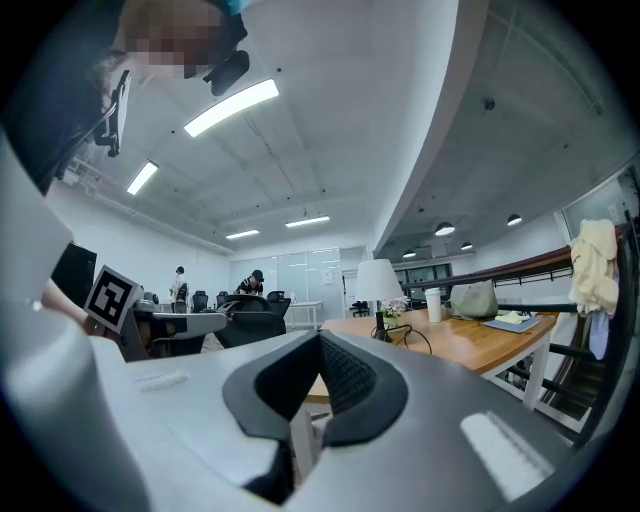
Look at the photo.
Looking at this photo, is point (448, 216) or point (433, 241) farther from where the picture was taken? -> Point (433, 241)
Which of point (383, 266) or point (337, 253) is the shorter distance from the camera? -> Point (383, 266)
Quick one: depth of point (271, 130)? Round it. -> 2.2 meters
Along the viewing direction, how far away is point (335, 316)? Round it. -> 4.2 meters
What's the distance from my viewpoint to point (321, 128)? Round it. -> 2.2 meters
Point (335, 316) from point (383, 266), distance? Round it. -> 4.1 meters
